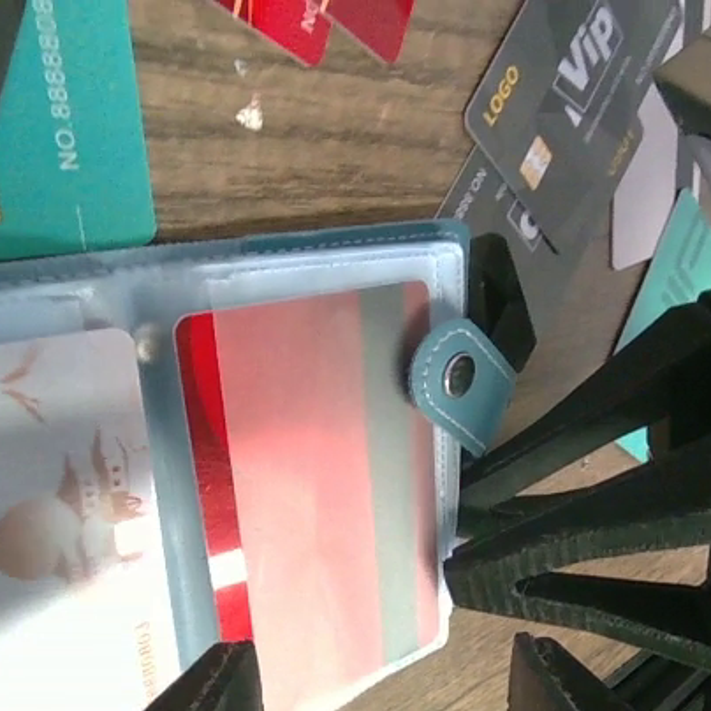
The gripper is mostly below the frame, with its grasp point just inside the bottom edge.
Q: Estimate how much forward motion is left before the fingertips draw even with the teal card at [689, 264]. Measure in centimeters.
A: Looks like 17.1cm.
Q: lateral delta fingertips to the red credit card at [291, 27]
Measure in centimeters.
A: From here, 1.7cm left.
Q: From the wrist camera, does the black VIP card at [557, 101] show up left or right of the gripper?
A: right
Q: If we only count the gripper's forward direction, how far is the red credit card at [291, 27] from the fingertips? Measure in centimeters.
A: About 6.7cm.
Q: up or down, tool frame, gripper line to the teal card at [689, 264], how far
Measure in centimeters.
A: 2.2cm up relative to the gripper axis.
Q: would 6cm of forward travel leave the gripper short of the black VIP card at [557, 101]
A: Yep
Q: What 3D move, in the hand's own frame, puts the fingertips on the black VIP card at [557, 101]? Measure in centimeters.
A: It's 4.4cm right, 7.4cm up and 12.1cm forward in the gripper's frame.
